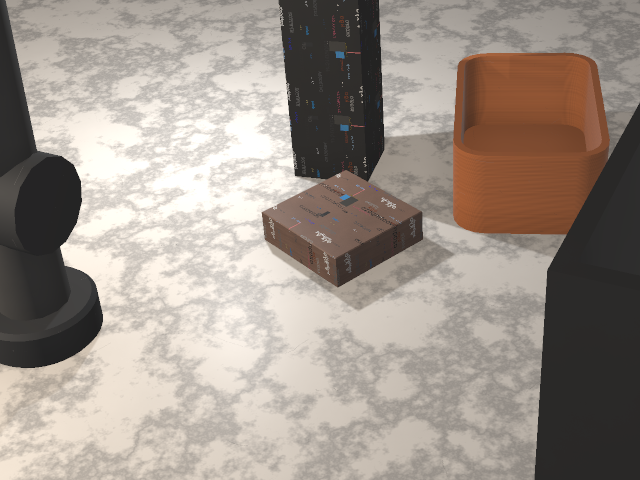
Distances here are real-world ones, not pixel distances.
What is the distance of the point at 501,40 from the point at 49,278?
2.242 feet

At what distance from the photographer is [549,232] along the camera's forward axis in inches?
38.88

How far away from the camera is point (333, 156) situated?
1.07 m

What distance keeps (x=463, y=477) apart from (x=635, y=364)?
0.21m

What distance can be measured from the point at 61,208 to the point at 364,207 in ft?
0.91

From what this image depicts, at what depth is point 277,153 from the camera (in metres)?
1.14

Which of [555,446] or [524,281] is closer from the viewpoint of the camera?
[555,446]

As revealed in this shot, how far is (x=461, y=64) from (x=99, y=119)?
409 mm

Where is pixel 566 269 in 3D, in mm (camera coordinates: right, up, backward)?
(129, -15, -581)

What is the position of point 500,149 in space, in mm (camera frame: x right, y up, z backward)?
(181, 91, -1110)

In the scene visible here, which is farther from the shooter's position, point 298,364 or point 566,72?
point 566,72

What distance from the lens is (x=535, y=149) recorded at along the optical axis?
1.11 meters

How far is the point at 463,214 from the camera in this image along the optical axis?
997 millimetres

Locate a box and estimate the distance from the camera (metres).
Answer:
(342, 227), 0.964 metres

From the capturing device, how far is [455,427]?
0.80 m

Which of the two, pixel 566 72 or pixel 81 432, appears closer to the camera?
pixel 81 432

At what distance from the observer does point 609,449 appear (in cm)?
63.0

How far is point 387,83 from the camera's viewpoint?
1.25 meters
